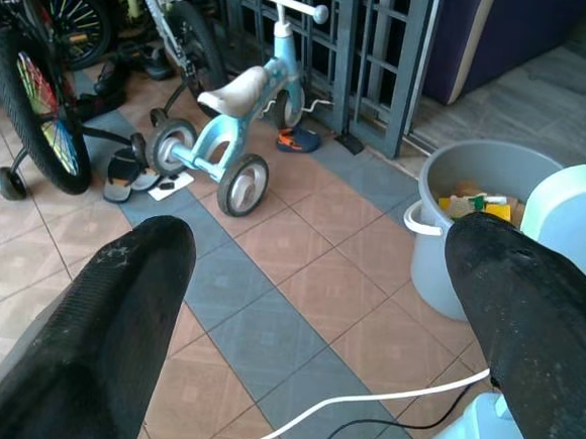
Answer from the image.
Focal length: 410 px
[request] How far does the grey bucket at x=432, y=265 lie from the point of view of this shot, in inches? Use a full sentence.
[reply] The z-distance from the camera to the grey bucket at x=432, y=265 is 33.1 inches.
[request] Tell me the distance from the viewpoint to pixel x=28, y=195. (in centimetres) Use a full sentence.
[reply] Measured from the camera, pixel x=28, y=195 is 119.8 centimetres away.
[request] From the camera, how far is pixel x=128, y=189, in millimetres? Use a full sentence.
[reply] The distance from the camera to pixel x=128, y=189 is 1181 millimetres.
